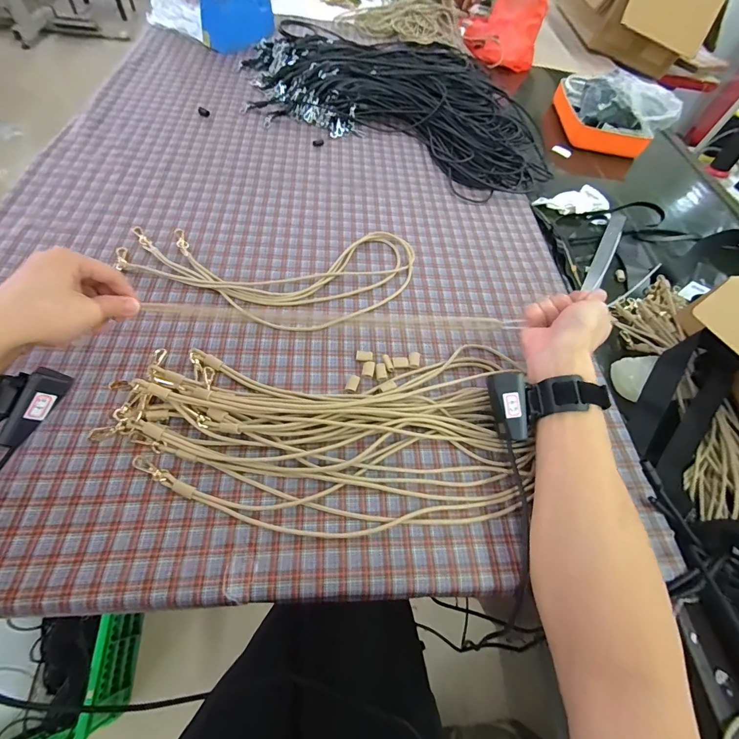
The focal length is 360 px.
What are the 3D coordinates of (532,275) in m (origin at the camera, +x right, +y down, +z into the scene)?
(0.254, -0.147, 0.554)

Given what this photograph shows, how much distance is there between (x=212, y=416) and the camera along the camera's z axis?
1.227ft

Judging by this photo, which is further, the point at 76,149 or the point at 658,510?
the point at 76,149

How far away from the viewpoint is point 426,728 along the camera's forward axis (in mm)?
415

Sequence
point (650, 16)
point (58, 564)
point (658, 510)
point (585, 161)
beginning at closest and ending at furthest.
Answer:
point (58, 564) < point (658, 510) < point (585, 161) < point (650, 16)

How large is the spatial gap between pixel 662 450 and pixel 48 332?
66.8 cm

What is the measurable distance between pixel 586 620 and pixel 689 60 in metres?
1.77

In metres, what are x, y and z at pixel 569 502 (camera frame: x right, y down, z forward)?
(0.176, 0.117, 0.313)

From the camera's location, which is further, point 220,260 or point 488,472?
point 220,260

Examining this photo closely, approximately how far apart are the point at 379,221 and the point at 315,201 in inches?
4.52

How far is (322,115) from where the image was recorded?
28.17 inches

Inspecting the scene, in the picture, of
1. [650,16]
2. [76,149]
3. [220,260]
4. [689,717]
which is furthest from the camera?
[650,16]

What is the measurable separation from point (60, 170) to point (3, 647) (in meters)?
0.85

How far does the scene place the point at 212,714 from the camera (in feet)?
1.38

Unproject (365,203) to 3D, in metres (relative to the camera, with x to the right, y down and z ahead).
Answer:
(-0.007, -0.287, 0.613)

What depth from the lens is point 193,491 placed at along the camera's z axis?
1.107ft

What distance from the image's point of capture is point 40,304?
1.008 ft

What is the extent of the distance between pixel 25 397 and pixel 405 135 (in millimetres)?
770

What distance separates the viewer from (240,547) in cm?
32.2

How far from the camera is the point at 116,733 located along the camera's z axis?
0.80m

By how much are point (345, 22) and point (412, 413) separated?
1.21 metres

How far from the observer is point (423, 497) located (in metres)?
0.36
